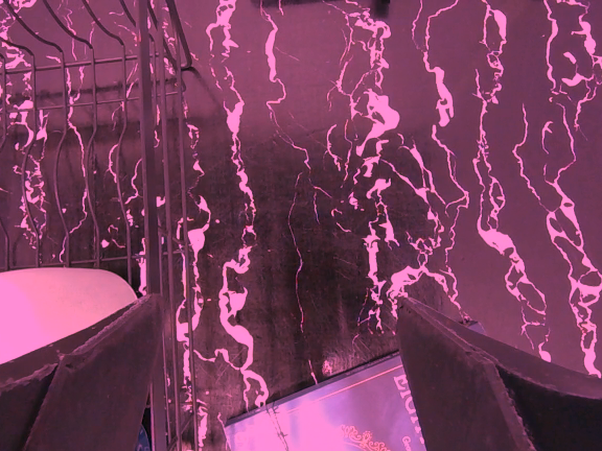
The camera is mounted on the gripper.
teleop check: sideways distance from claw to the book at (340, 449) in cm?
right: 4.6 cm
